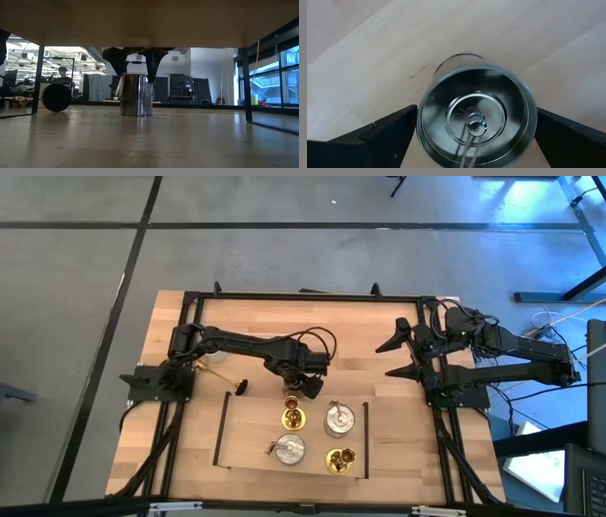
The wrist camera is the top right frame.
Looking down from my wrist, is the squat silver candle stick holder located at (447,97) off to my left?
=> Yes
